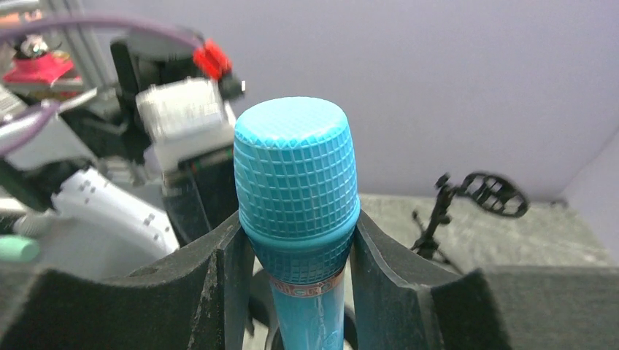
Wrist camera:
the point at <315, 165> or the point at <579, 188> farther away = point at <579, 188>
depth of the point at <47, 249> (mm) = 601
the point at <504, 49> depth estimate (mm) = 539
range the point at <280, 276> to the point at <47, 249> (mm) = 707
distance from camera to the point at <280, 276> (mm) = 115
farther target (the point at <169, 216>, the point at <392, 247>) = point at <169, 216>
